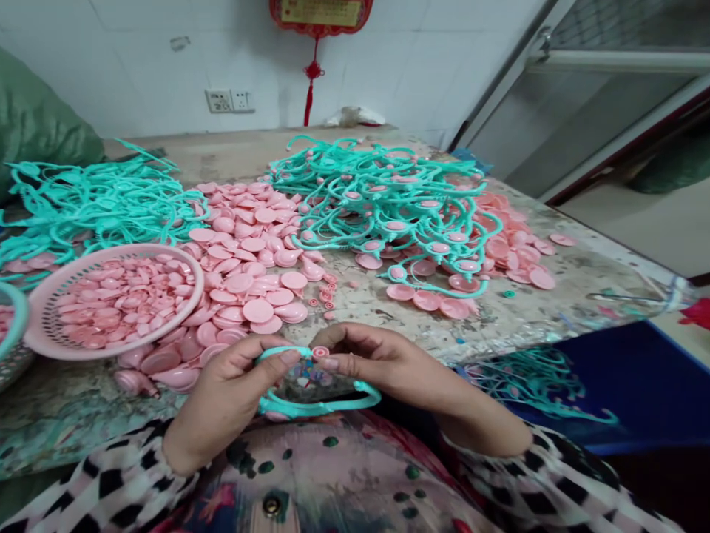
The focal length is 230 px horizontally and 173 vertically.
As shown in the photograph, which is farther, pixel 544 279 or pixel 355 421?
pixel 544 279

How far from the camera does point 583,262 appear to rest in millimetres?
630

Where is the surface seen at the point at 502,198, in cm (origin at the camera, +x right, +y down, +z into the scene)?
(32.0, -20.9, 65.4)

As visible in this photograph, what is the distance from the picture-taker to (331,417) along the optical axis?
0.278 metres

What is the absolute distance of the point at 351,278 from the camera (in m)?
0.449

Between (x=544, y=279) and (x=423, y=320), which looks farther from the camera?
(x=544, y=279)

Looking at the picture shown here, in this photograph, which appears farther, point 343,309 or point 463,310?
point 463,310

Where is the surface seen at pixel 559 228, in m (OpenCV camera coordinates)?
(0.465, -0.123, 0.721)

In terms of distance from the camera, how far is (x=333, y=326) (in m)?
0.220

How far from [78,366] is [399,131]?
1352 millimetres

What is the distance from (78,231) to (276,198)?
16.88 inches

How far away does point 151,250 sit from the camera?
0.297 metres

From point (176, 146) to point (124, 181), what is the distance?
48.0 cm

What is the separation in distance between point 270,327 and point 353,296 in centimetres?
16.1

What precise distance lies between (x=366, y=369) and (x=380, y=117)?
135.6cm

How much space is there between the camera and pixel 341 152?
574mm

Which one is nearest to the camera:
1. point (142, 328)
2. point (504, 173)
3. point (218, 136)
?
point (142, 328)

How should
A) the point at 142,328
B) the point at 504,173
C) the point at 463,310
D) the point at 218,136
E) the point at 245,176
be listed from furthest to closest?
the point at 504,173, the point at 218,136, the point at 245,176, the point at 463,310, the point at 142,328

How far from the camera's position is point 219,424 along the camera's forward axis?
0.457ft

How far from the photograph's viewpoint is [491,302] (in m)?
0.484

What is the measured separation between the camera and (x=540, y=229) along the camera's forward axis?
688 millimetres

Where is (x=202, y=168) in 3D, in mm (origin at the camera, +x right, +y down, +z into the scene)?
(-475, -410, 627)

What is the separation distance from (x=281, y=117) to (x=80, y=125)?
2.383ft
